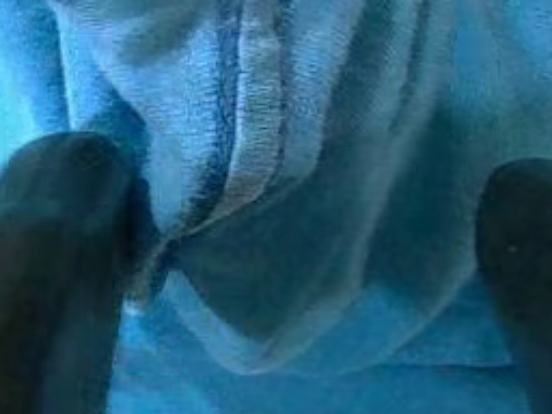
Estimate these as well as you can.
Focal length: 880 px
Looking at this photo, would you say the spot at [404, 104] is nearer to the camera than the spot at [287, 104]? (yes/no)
no

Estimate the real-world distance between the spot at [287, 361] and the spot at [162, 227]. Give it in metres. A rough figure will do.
0.04 m

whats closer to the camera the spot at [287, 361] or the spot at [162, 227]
the spot at [162, 227]

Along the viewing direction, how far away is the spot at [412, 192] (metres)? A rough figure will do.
0.12 m

